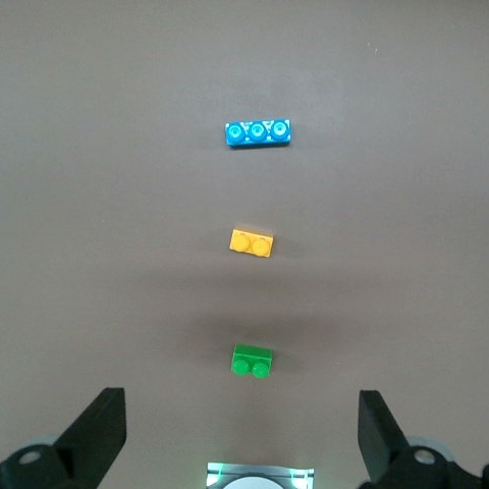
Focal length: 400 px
Operator: Measure the width of the green brick located at <252, 362> from the image. Use a full sentence.
Robot: Edge to edge, the green brick located at <252, 362> spans 0.044 metres.
Operator: How far back from the lens is the green brick located at <252, 362>? Use a full sentence.
Robot: Looking through the camera, the green brick located at <252, 362> is about 0.633 metres away.
Operator: The blue brick located at <258, 133> is how far from the camera? Use a full sentence.
Robot: The blue brick located at <258, 133> is at a depth of 0.567 metres.
Operator: From the image, estimate how long the green brick located at <252, 362> really is. Use a full sentence.
Robot: The physical length of the green brick located at <252, 362> comes to roughly 0.062 metres.
